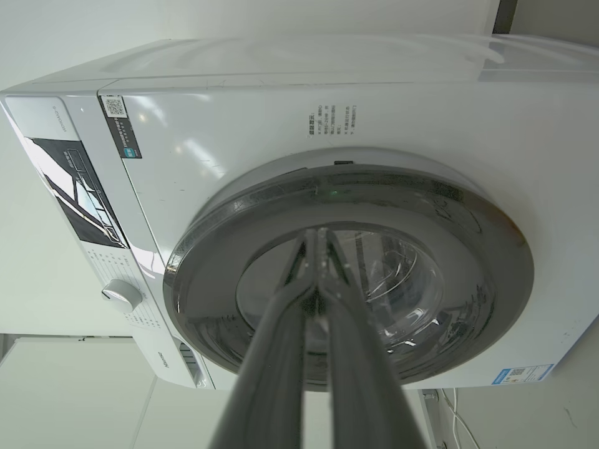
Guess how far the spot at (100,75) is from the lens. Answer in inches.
roughly 14 inches
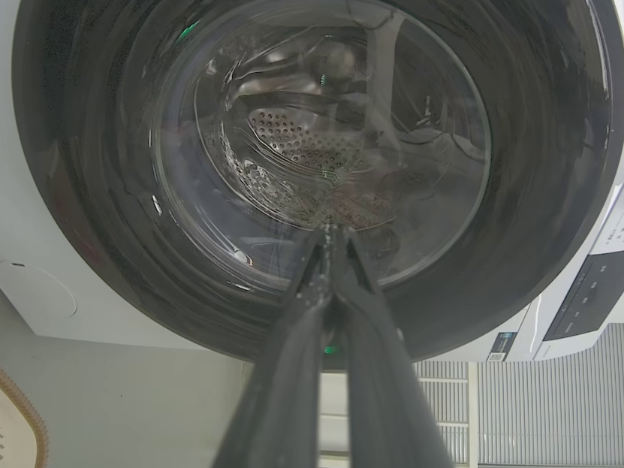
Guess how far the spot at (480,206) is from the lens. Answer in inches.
roughly 13 inches
